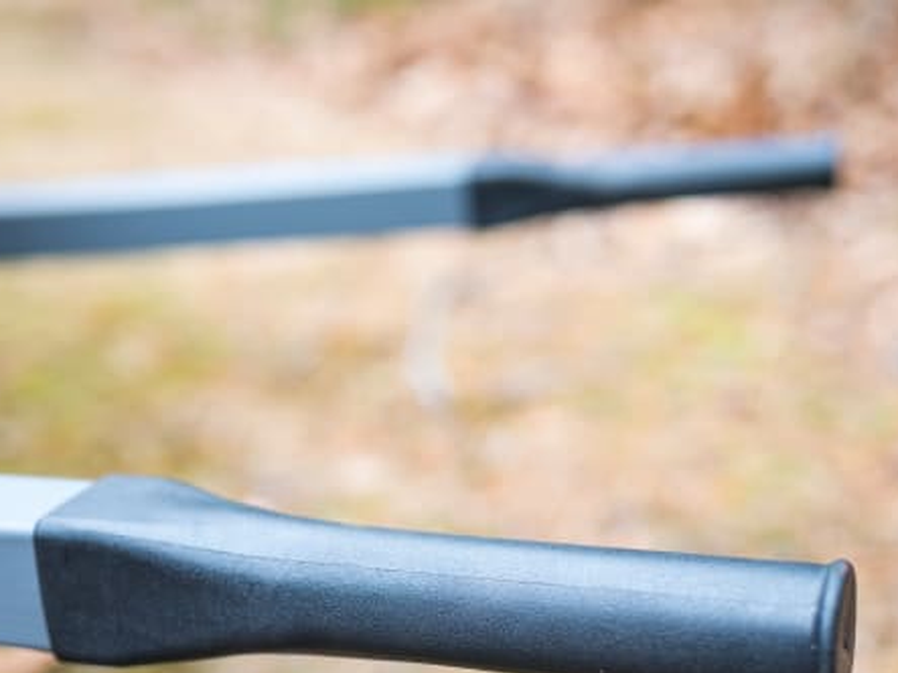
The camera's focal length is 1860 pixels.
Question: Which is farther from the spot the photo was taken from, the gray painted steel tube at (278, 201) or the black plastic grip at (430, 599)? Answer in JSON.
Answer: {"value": "gray painted steel tube"}

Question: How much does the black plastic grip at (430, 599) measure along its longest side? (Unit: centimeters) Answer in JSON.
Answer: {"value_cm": 19.9}

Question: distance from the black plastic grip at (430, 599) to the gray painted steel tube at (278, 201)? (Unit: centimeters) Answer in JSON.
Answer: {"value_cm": 44.5}

